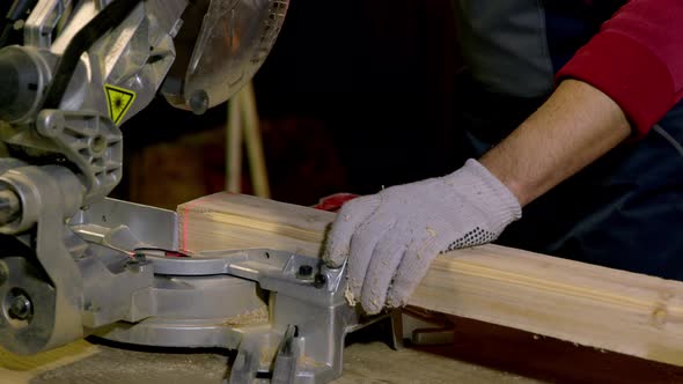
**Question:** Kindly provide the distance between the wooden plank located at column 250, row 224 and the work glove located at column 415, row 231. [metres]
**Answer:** About 0.23 m.

